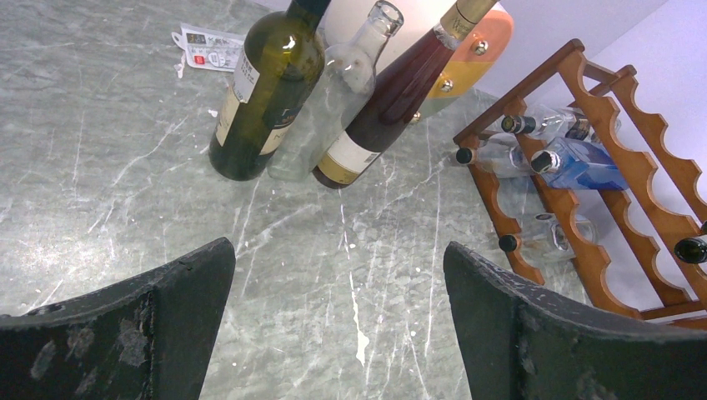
Input: What distance is the spot at column 293, row 338 from the camera at?
Output: around 40.0 cm
Input: What distance is the distant wine rack located at column 575, row 62 from the camera at?
Output: around 54.8 cm
Input: What distance is the spot at column 113, row 97 from the camera at?
Output: around 42.3 cm
Input: What distance is the spot at column 544, row 318 from the camera at?
Output: around 7.3 cm
Input: What distance is the spot at column 451, row 224 from the camera at?
Output: around 62.0 cm
